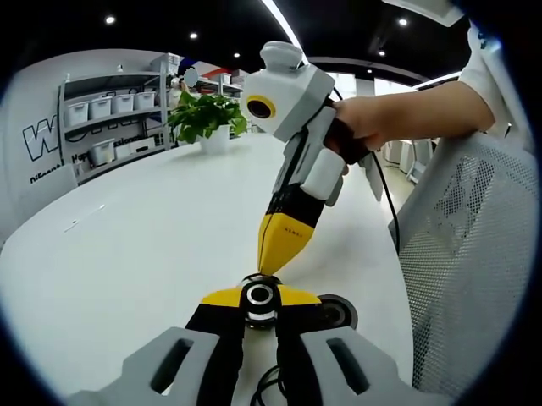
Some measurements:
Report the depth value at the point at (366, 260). 16.7 centimetres
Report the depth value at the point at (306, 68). 11.1 centimetres
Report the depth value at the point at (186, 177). 45.0 centimetres
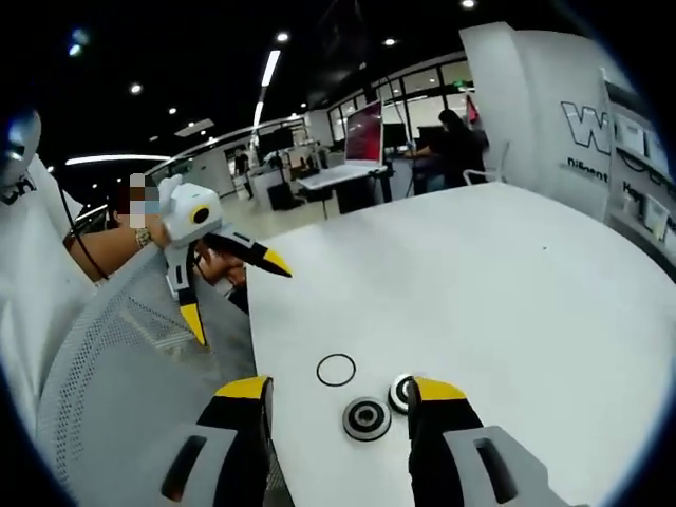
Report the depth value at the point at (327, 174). 75.3 centimetres
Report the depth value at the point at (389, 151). 240.4 centimetres
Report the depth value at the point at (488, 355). 19.6 centimetres
